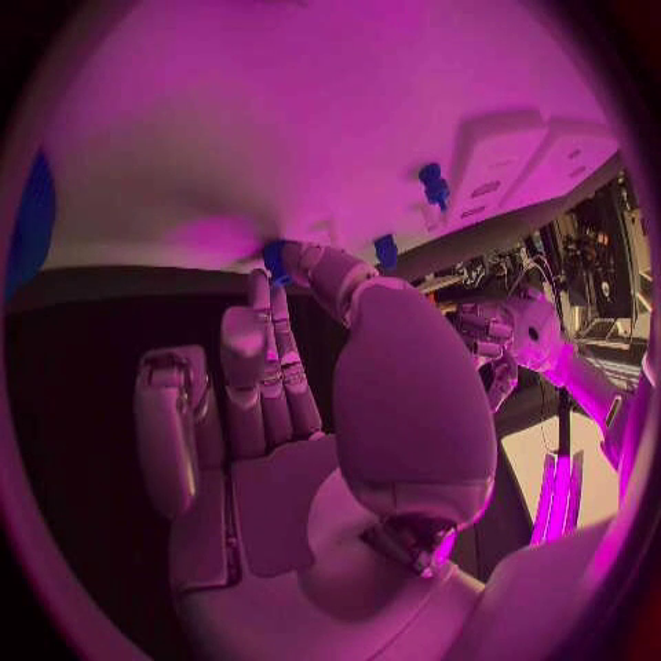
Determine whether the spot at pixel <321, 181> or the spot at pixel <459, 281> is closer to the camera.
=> the spot at pixel <321, 181>
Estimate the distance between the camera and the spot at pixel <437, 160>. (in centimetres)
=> around 7.3cm
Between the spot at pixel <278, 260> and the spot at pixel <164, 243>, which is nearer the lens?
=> the spot at pixel <164, 243>
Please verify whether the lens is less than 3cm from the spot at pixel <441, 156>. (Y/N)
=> N
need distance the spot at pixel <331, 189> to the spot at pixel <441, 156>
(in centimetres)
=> around 6.2cm
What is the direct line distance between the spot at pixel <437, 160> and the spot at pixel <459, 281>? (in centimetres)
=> around 155.1cm
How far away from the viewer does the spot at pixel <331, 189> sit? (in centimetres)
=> around 8.3cm
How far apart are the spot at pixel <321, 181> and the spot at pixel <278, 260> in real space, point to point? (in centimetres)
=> around 4.9cm
